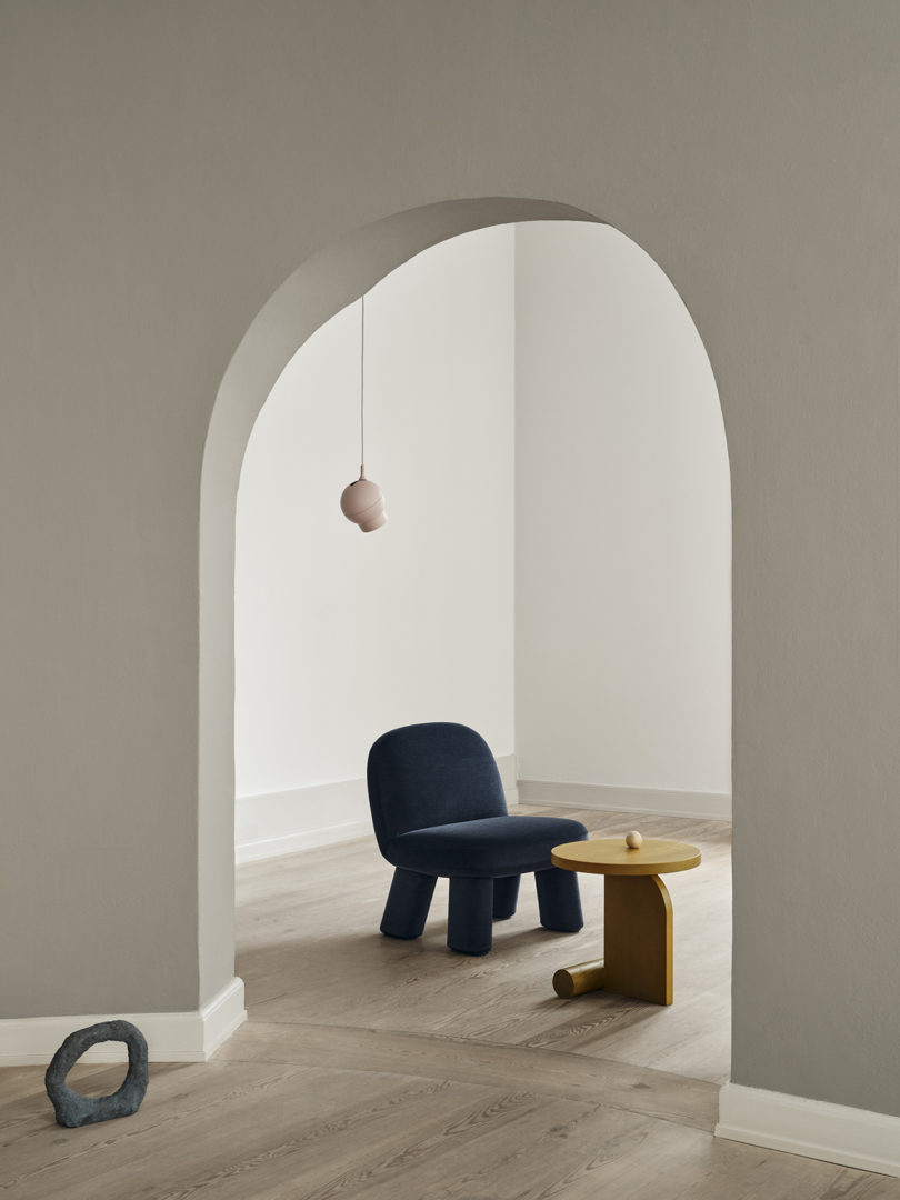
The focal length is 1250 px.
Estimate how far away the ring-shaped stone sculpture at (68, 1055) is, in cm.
303.7
